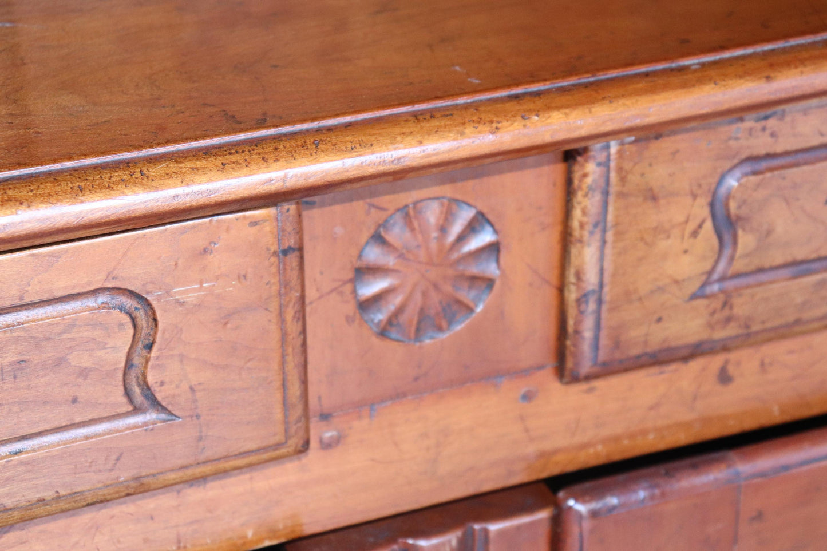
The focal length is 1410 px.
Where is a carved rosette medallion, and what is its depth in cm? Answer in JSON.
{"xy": [426, 270], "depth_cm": 66.4}
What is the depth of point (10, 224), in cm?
55.5
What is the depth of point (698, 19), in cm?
69.8
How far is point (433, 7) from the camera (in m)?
0.719
